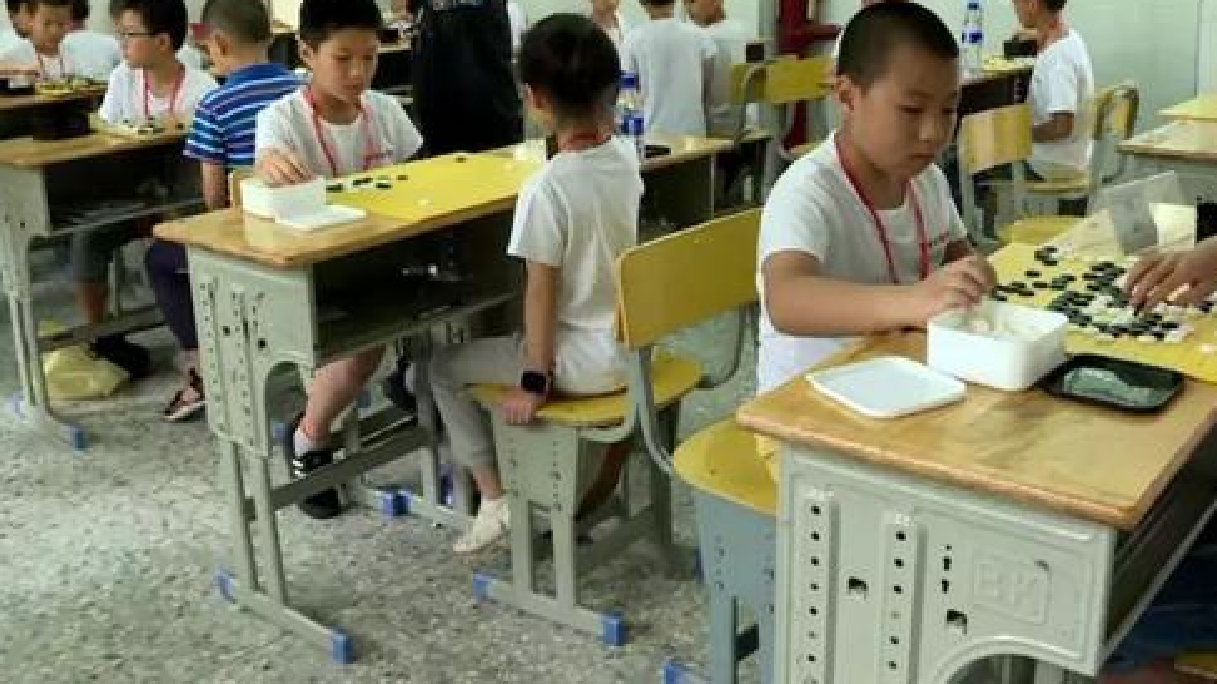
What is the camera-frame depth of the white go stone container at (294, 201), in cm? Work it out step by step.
Opposite edges: (242, 210), (365, 211)
Physical size across the line of sight ≈ 23.1 cm
Size in the image = √((365 − 242)² + (211 − 210)²) = 123 px
Focal length ≈ 1300 px
Depth = focal length × physical size ÷ size in the image = 1300 × 23.1 ÷ 123 = 244.1 cm
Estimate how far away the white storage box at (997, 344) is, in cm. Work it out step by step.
Opposite edges: (925, 333), (1067, 357)
Physical size across the line of sight ≈ 15.9 cm
Size in the image = √((1067 − 925)² + (357 − 333)²) = 144 px
Depth = focal length × physical size ÷ size in the image = 1300 × 15.9 ÷ 144 = 143.5 cm
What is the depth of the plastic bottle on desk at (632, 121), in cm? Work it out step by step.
Opposite edges: (634, 72), (638, 160)
Physical size across the line of sight ≈ 24.3 cm
Size in the image = √((638 − 634)² + (160 − 72)²) = 88 px
Depth = focal length × physical size ÷ size in the image = 1300 × 24.3 ÷ 88 = 359.0 cm
